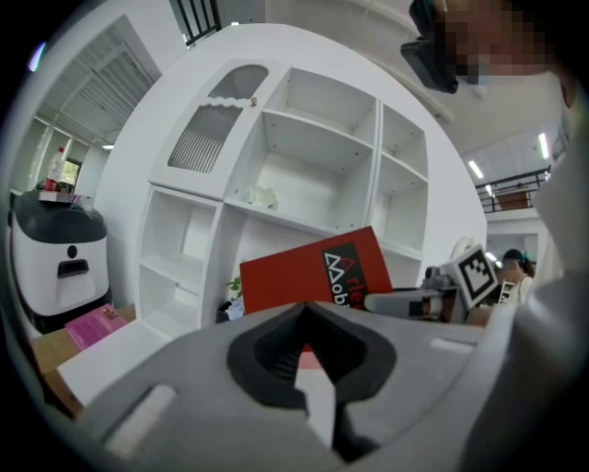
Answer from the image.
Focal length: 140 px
lens-to-pixel [289, 309] distance	93 millimeters.
lens-to-pixel [384, 230] distance	671 millimeters.
lens-to-pixel [419, 289] distance	164 millimeters.
lens-to-pixel [268, 110] distance	365 millimeters.
lens-to-pixel [404, 205] distance	574 millimeters.
lens-to-pixel [397, 160] distance	416 millimeters.
pixel [404, 205] / pixel [384, 230] distance	165 millimeters.
